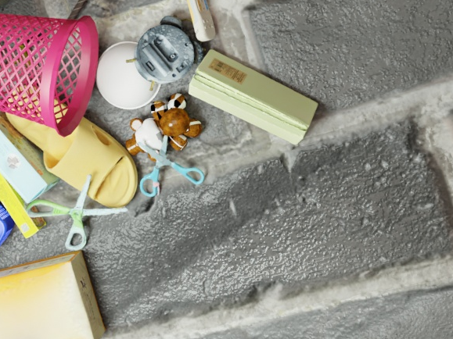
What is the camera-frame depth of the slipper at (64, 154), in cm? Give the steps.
Edge pixels: (7, 113), (133, 196)
True size across the view ≈ 24.2 cm
Apparent size = √((133 - 7)² + (196 - 113)²) = 151 px
Focal length ≈ 720 px
Distance = focal length × true size / apparent size = 720 × 24.2 / 151 = 115.4 cm
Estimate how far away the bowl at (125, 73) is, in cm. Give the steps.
Edge pixels: (127, 41), (127, 110)
True size across the view ≈ 11.0 cm
Apparent size = 110 - 41 = 69 px
Distance = focal length × true size / apparent size = 720 × 11.0 / 69 = 114.8 cm
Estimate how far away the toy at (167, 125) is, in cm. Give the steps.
Edge pixels: (128, 150), (188, 113)
True size across the view ≈ 11.1 cm
Apparent size = √((188 - 128)² + (150 - 113)²) = 70 px
Distance = focal length × true size / apparent size = 720 × 11.1 / 70 = 114.2 cm
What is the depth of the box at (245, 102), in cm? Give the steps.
Edge pixels: (195, 69), (310, 126)
True size across the view ≈ 19.3 cm
Apparent size = √((310 - 195)² + (126 - 69)²) = 128 px
Distance = focal length × true size / apparent size = 720 × 19.3 / 128 = 108.6 cm
